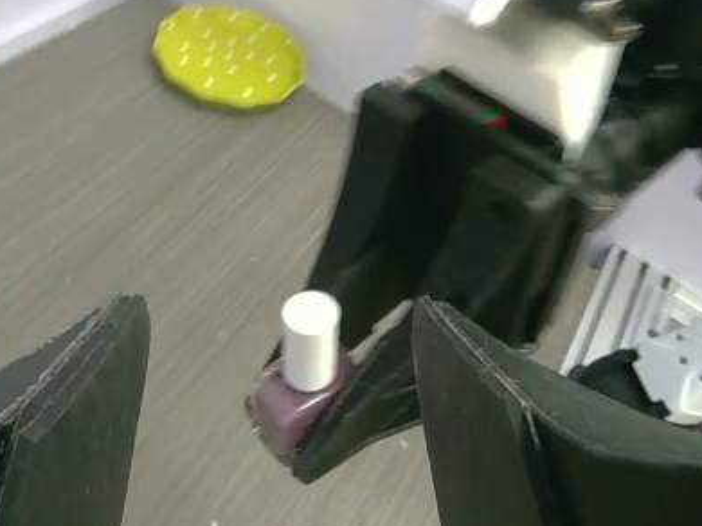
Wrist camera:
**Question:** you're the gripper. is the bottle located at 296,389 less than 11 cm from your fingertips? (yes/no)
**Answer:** Yes

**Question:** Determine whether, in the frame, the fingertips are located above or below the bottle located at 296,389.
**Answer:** Above

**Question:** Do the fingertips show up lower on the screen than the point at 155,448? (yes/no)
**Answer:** No

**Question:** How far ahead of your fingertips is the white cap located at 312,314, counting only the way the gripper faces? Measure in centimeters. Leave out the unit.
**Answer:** 3.1

